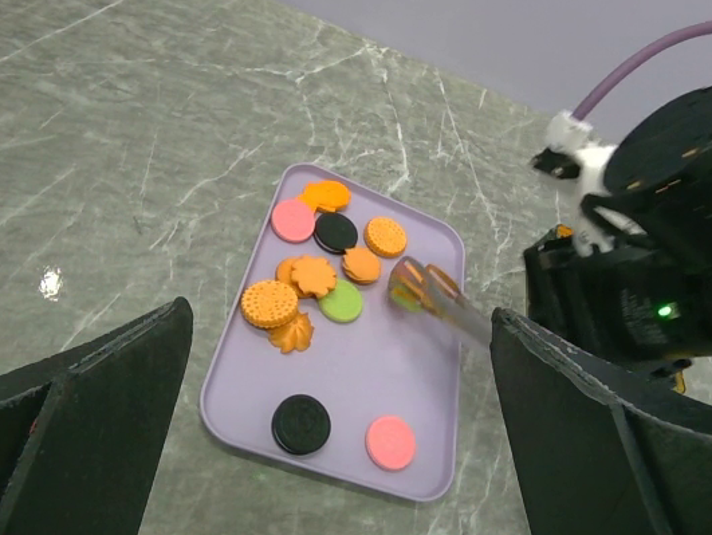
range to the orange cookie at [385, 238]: 55.4 centimeters
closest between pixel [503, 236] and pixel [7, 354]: pixel [7, 354]
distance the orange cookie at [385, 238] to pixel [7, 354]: 34.5 centimeters
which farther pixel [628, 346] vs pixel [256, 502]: pixel [256, 502]
